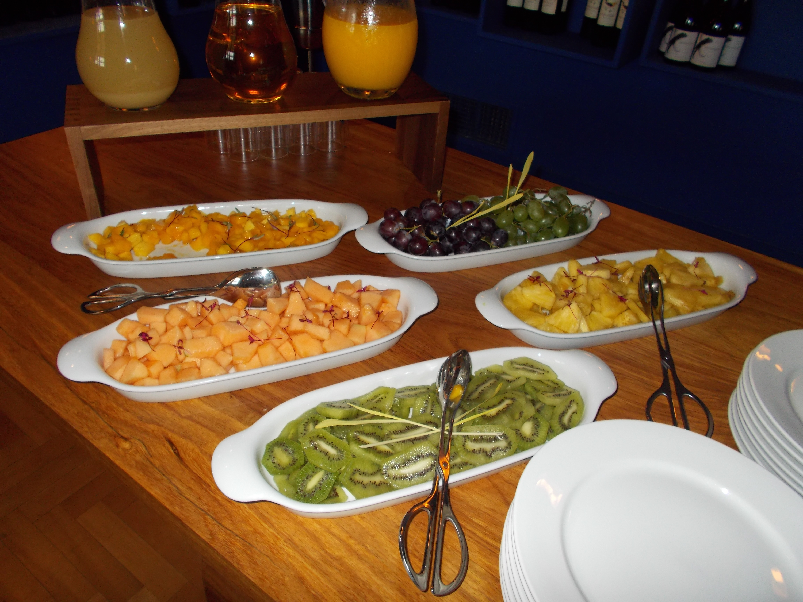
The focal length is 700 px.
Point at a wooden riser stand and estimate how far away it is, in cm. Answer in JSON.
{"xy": [231, 115], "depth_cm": 102.9}
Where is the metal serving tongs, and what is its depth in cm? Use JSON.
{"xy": [440, 489], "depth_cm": 65.4}
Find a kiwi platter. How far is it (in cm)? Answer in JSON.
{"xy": [411, 432], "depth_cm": 70.1}
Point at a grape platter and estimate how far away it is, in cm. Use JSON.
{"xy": [483, 222], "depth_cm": 102.2}
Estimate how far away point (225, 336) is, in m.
0.803
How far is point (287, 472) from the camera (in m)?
0.666
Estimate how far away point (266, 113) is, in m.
1.041
